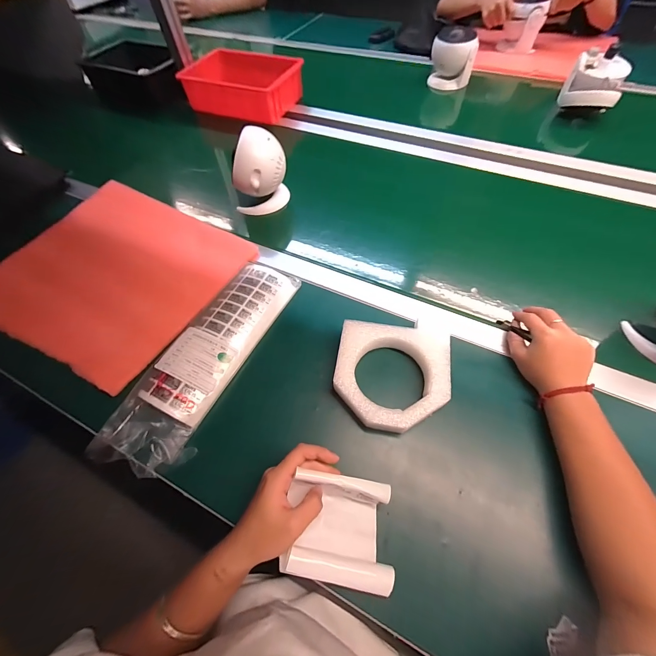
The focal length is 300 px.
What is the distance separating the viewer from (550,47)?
931 millimetres

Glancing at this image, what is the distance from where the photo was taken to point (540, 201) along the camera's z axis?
66.2 cm

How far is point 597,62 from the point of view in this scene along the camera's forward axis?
71.5 cm

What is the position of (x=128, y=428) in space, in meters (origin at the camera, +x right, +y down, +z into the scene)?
(-0.247, 0.124, 0.366)

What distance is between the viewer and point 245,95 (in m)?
0.790

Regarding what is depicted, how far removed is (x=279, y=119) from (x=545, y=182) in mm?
670

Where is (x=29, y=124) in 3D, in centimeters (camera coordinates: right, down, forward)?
(-99.9, -68.2, 98.9)

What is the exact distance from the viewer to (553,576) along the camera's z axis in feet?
0.994

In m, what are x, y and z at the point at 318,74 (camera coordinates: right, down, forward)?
(-0.037, -1.020, 1.188)

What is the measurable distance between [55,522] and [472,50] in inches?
76.34

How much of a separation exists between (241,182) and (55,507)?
1.265m

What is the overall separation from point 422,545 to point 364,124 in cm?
92.0

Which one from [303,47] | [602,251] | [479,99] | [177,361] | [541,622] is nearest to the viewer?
[541,622]

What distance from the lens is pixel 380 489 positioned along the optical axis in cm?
31.4

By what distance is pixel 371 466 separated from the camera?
0.359m

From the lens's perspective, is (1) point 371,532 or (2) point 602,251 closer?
(1) point 371,532

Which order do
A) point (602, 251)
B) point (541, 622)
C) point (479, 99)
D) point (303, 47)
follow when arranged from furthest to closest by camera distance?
point (303, 47)
point (479, 99)
point (602, 251)
point (541, 622)

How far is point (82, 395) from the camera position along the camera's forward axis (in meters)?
1.177

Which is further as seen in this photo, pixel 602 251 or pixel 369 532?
pixel 602 251

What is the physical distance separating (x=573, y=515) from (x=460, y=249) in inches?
23.73

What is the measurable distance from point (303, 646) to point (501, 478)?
264 millimetres

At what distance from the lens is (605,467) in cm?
30.8

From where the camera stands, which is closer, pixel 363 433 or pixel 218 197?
pixel 363 433
